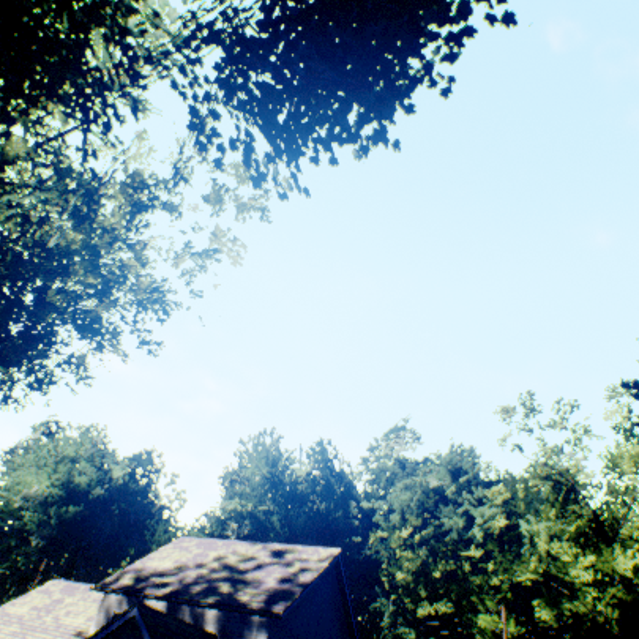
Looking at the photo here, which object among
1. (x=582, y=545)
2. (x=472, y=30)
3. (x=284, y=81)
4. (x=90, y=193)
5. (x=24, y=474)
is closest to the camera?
(x=284, y=81)

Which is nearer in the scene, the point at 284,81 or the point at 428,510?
the point at 284,81

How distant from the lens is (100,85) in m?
11.6

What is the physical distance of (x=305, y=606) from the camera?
24555 mm

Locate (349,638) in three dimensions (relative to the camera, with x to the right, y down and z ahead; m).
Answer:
(1.63, 18.17, 28.56)

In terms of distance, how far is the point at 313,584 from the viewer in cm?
2452

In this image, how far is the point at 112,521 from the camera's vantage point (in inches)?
2908

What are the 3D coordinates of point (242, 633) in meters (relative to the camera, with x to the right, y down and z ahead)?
(-3.45, 13.83, 21.80)

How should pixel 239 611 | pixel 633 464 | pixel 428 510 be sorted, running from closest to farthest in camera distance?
pixel 239 611 → pixel 633 464 → pixel 428 510

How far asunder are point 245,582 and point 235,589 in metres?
0.71

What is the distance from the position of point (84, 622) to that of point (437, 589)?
124 feet

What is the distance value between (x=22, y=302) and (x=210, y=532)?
4647 centimetres

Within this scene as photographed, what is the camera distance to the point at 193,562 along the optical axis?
27905mm

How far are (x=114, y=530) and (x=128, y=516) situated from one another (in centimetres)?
305

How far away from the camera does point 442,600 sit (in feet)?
170

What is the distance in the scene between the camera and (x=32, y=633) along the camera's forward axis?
26934 mm

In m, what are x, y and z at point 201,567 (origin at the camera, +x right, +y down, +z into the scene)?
(-6.55, 13.61, 27.13)

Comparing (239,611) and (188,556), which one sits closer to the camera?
(239,611)

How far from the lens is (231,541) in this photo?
100ft

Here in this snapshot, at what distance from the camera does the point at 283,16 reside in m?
8.31

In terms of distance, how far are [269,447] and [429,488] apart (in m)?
21.0

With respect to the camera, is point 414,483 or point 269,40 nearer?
point 269,40

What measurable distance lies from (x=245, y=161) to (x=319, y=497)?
236 ft
